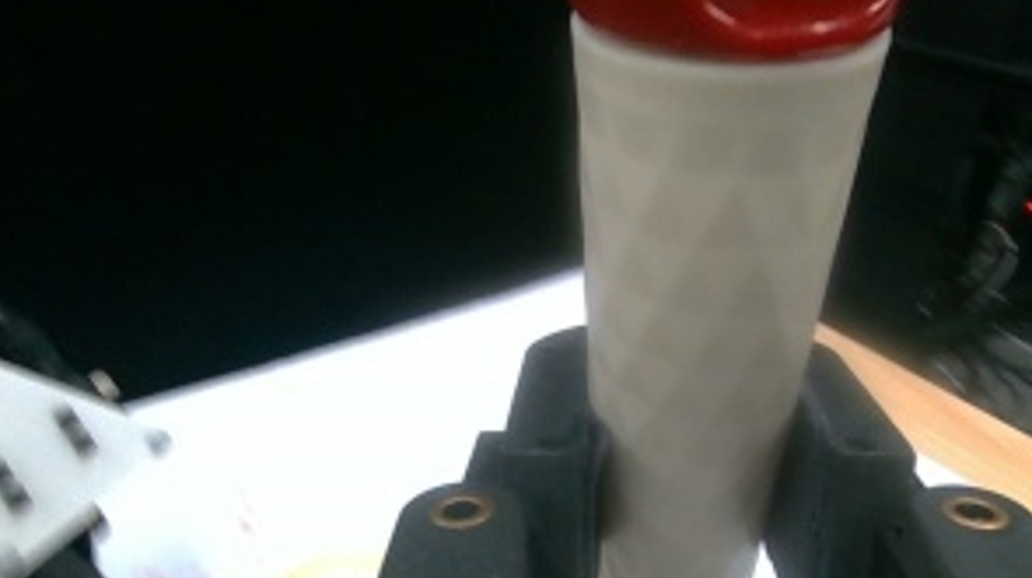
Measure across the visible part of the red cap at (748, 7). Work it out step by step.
Actual span ≈ 2.4 cm
Edge pixels: (575, 7), (893, 7)
Span in the image = 893 - 575 = 318 px
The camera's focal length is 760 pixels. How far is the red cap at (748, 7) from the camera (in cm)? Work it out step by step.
Distance = focal length × actual span / span in the image = 760 × 2.4 / 318 = 5.7 cm
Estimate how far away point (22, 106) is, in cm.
58.2
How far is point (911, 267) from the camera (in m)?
1.518
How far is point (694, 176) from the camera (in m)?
0.062
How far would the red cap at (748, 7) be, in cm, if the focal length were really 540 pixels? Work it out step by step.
Distance = focal length × actual span / span in the image = 540 × 2.4 / 318 = 4.1 cm
